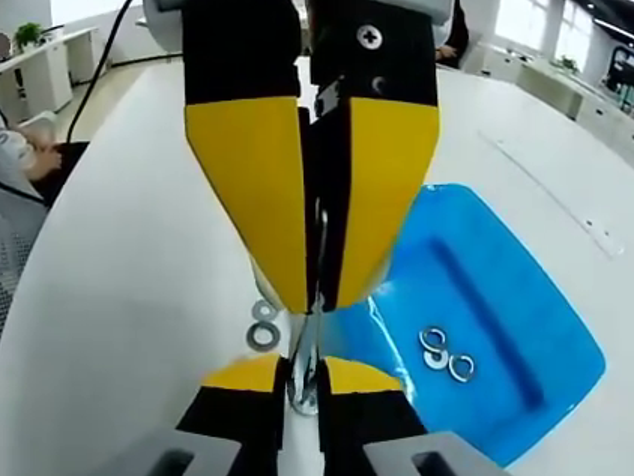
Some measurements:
Say whether the spot at 403,155 is located less than 80 millimeters from the camera that shot this. (Y/N)
Y
Estimate how far from the lens the blue bin at 499,344 is. Use a full sentence.
The distance from the camera to the blue bin at 499,344 is 176 millimeters.
How far back from the spot at 383,146 is the spot at 368,377 along the optical axis? Use a full sentence.
The spot at 368,377 is farther from the camera than the spot at 383,146 by 30 millimeters.
what is distance of the spot at 562,225 to the camera
Use a full sentence.
Along the camera's viewing axis, the spot at 562,225 is 287 millimeters out.
Does the spot at 199,416 sit beyond the 40 millimeters mark from the camera? (Y/N)
Y
The spot at 120,225 or the spot at 473,401, which one's closer? Use a full sentence.
Comparing the spot at 473,401 with the spot at 120,225, the nearer to the camera is the spot at 473,401.
distance from the blue bin at 499,344 to the spot at 120,225? Use a full sentence.
The real-world distance between the blue bin at 499,344 and the spot at 120,225 is approximately 296 millimeters.
Please determine how far apart the spot at 368,377 and the spot at 473,401 are. Use a full sentence.
The actual distance between the spot at 368,377 and the spot at 473,401 is close to 107 millimeters.
